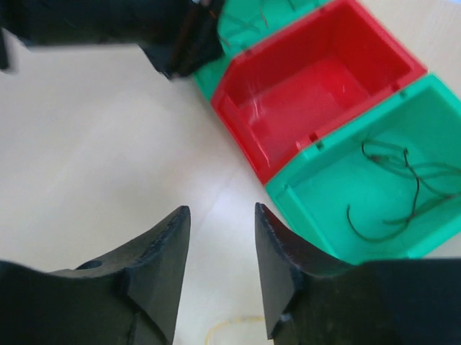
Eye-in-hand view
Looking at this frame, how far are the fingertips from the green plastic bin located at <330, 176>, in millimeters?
199 mm.
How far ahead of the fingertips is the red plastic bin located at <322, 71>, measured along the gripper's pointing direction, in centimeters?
24.2 cm.
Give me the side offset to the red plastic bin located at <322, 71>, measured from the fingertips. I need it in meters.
0.119 m right.
